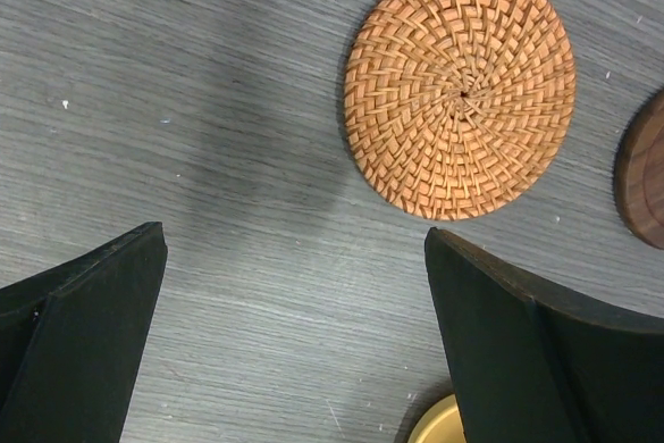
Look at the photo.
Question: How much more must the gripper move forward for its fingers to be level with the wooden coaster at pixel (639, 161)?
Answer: Around 0.060 m forward.

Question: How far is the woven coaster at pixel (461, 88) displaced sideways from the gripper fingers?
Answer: Maybe 0.069 m to the right.

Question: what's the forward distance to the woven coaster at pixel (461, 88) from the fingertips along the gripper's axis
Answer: Close to 0.068 m.

